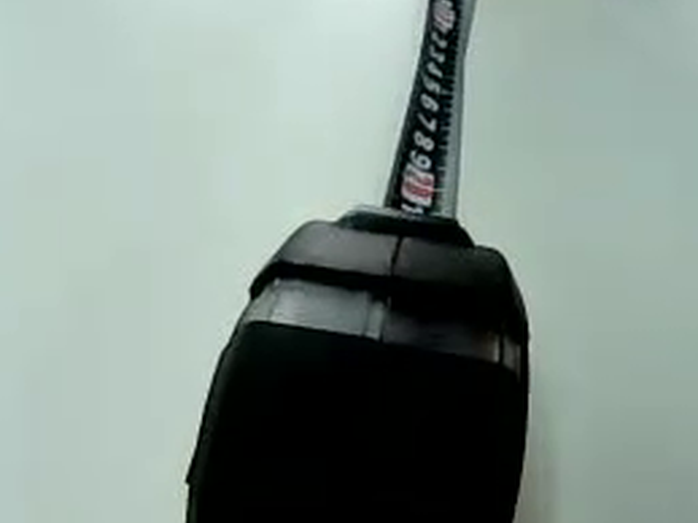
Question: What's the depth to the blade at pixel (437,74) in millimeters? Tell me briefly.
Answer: About 218 mm from the camera.

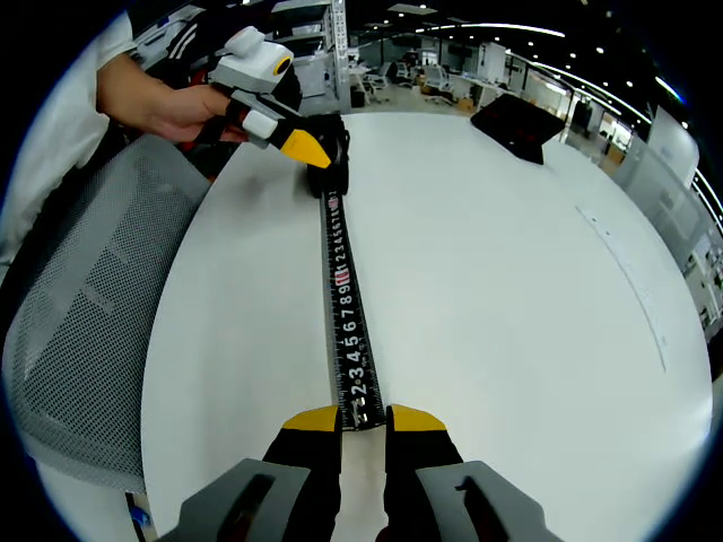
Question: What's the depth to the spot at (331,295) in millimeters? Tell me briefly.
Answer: About 168 mm from the camera.

